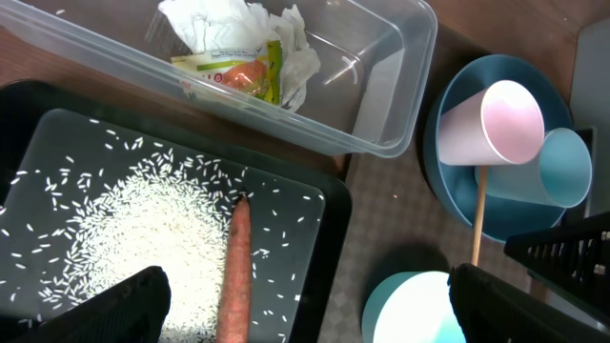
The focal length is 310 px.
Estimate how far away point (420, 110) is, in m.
0.35
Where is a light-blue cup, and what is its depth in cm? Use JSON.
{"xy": [562, 172], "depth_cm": 31.7}
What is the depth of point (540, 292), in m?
0.38
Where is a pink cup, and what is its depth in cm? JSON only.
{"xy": [492, 127], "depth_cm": 28.6}
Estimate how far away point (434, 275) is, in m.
0.28
